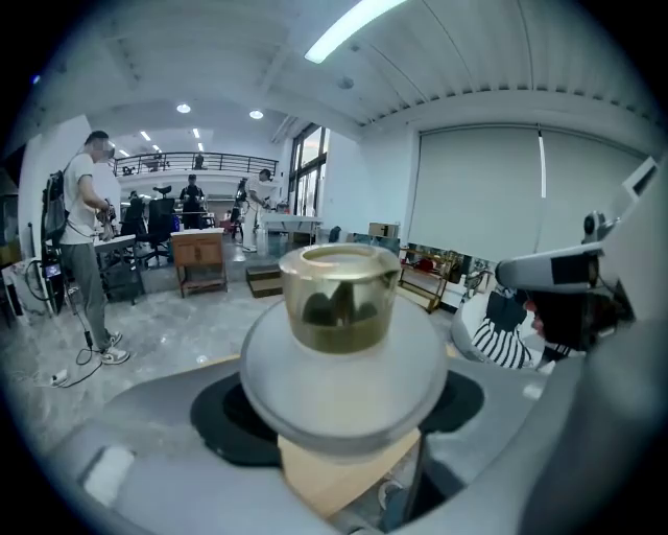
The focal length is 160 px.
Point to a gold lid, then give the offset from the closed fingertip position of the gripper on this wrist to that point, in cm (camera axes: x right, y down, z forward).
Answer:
(339,298), offset (-0.7, -4.3, -4.9)

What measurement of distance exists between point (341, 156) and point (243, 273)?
2.851 metres

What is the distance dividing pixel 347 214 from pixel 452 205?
179.8cm

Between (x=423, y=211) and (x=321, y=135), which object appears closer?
(x=423, y=211)

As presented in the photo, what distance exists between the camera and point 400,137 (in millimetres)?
1814

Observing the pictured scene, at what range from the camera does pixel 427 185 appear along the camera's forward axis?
1846 millimetres

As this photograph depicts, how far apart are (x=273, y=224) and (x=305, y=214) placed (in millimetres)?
2020

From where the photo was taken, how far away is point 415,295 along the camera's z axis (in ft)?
5.848

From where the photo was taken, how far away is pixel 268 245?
3.337 meters

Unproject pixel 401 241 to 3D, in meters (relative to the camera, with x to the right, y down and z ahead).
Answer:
(0.915, -0.427, 2.166)

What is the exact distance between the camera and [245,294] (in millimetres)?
1682

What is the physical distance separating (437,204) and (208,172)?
7442 mm

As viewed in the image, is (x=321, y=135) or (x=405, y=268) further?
(x=321, y=135)

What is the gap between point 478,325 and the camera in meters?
1.044

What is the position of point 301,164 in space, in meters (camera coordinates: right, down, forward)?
(-1.220, -3.557, 4.593)

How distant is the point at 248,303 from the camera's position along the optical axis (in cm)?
150.8

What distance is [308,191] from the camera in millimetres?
4387

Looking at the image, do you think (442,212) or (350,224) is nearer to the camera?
(442,212)
